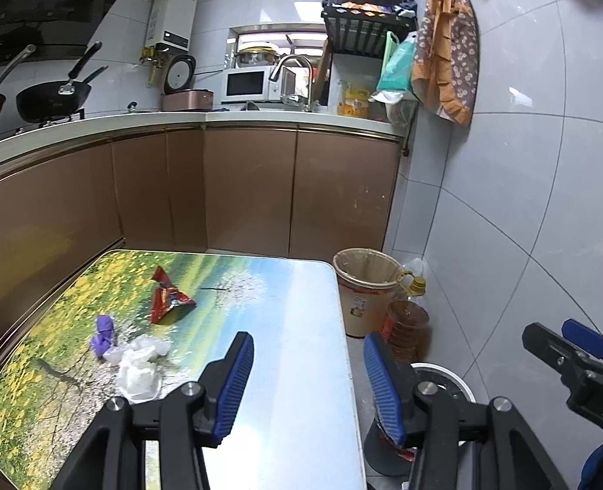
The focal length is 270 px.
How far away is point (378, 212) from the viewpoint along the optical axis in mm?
1194

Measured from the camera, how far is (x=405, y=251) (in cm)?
106.9

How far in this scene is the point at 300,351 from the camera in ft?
1.157

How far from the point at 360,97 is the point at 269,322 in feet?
4.796

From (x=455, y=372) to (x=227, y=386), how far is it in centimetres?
75.8

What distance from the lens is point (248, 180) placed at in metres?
1.214

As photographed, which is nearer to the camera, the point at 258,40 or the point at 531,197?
the point at 531,197

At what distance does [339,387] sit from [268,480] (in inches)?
5.91

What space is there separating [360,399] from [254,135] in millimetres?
1135

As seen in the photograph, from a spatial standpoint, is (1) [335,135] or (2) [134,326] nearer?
(2) [134,326]

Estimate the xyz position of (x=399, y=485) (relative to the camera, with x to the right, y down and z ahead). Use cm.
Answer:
(25.8, 63.1, 45.2)

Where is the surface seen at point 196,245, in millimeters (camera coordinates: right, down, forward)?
(-522, -6, 1261)

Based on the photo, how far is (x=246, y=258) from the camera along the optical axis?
0.580m

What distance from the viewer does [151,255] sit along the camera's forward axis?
0.566 m

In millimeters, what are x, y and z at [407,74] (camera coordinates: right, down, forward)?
(353, -595, 730)

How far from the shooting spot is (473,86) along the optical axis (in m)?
0.604

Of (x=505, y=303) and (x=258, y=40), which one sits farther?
(x=258, y=40)

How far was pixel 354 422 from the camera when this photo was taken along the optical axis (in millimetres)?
253

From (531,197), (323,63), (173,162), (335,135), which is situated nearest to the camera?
(531,197)

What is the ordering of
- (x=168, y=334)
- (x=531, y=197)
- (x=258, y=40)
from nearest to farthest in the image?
(x=168, y=334) → (x=531, y=197) → (x=258, y=40)

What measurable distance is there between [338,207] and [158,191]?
0.777 meters

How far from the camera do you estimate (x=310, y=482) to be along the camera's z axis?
0.184 m

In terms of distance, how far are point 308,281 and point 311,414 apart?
0.278 meters
